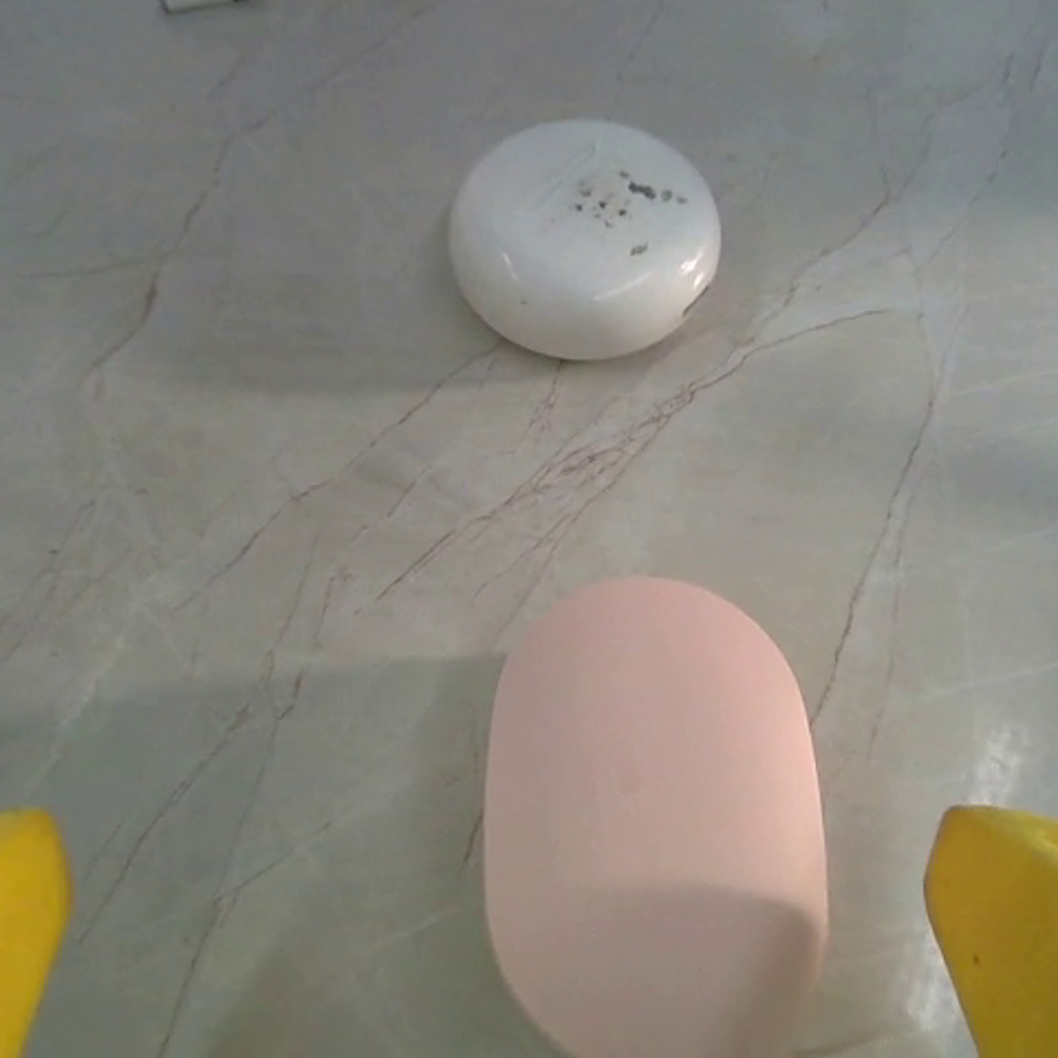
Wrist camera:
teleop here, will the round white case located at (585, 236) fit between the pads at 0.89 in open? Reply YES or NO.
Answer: NO
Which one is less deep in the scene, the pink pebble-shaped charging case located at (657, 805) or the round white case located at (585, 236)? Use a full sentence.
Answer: Comparing the pink pebble-shaped charging case located at (657, 805) and the round white case located at (585, 236), the smaller distance from the camera belongs to the pink pebble-shaped charging case.
